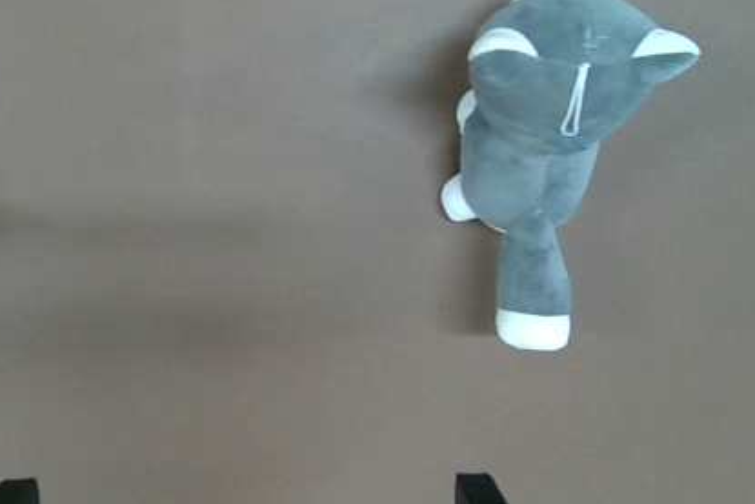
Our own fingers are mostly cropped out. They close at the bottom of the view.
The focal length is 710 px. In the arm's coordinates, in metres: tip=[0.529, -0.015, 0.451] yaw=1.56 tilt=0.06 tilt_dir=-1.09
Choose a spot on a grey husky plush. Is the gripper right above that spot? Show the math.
Grey husky plush: at (564, 62)
Spot straight below the gripper: (304, 224)
Gap right in the image ≈ 0.167 m
Gap up in the image ≈ 0.121 m
Image right, in the arm's axes = (cos(yaw), sin(yaw)) = (cos(1.56), sin(1.56)) = (0.011, 1.000)
Image up, in the arm's axes = (-sin(yaw), cos(yaw)) = (-1.000, 0.011)
Move = gap right * image right + gap up * image up = 0.167 * (0.011, 1.000) + 0.121 * (-1.000, 0.011) = (-0.119, 0.168) m
Target = tip + move = (0.529, -0.015) + (-0.119, 0.168) = (0.410, 0.153) m
Distance to move = sqrt((-0.119)^2 + 0.168^2) = 0.206 m
Lined up (within 0.02 m)? 0.206 >= 0.02, so no
